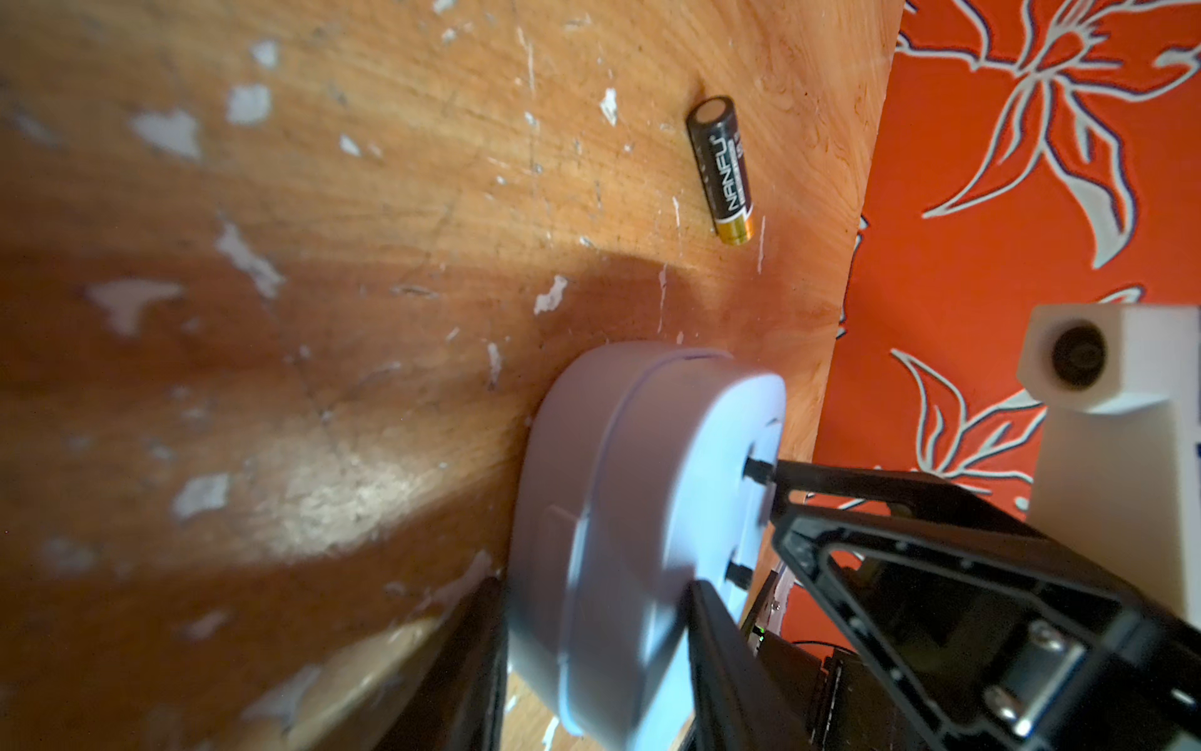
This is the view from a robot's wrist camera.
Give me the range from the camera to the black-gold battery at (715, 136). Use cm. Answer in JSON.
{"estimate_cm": 12.6}
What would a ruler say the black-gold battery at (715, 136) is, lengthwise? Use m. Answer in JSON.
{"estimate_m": 0.049}
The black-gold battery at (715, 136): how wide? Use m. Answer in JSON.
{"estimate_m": 0.014}
